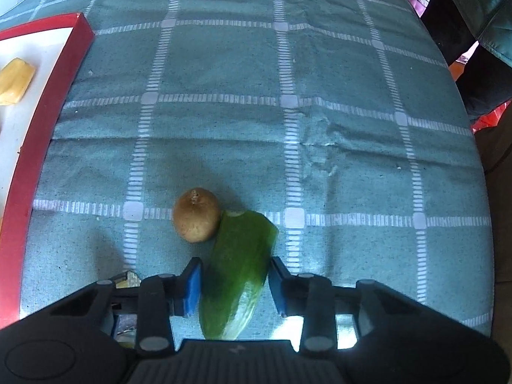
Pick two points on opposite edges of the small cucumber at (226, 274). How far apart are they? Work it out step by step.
Real size ~ 3.0 cm
Edges: (206, 268), (263, 285)
Size in pixels = sqrt((263 - 206)**2 + (285 - 268)**2) = 59 px
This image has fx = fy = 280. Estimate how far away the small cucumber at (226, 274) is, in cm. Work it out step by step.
Distance from the camera = focal length * real size / size in pixels = 280 * 3.0 / 59 = 14.2 cm
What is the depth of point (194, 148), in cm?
18.9
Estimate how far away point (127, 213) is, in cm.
17.6
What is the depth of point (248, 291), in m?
0.132
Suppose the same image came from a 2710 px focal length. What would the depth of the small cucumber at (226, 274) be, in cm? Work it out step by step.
Distance from the camera = focal length * real size / size in pixels = 2710 * 3.0 / 59 = 137.8 cm
